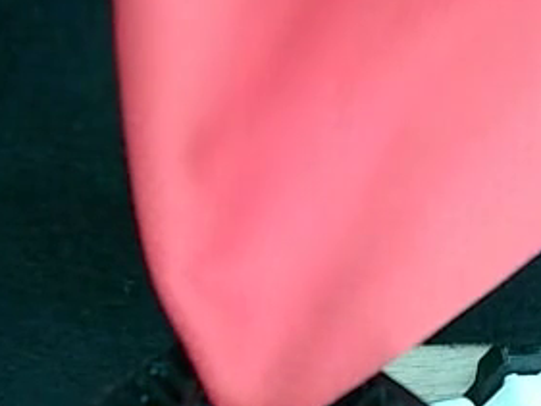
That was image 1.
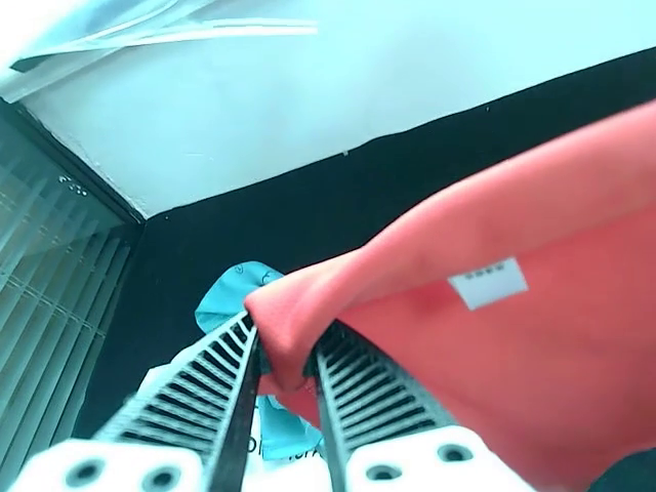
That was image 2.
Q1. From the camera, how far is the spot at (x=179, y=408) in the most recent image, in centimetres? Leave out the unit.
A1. 9.1

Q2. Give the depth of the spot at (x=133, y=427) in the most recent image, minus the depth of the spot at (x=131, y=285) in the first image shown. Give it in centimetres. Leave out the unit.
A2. -11.7

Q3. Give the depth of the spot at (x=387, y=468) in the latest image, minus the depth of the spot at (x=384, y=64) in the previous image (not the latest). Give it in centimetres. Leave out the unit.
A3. -6.9

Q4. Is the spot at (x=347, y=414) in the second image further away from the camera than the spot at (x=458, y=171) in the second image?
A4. No

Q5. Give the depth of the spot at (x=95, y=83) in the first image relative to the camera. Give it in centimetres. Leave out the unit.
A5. 17.5

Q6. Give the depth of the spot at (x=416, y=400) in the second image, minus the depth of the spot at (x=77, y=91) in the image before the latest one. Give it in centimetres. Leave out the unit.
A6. -8.4

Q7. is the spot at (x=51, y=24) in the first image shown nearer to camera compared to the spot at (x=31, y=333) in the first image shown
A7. Yes

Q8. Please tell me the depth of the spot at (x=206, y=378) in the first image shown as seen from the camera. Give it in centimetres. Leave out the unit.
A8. 12.2

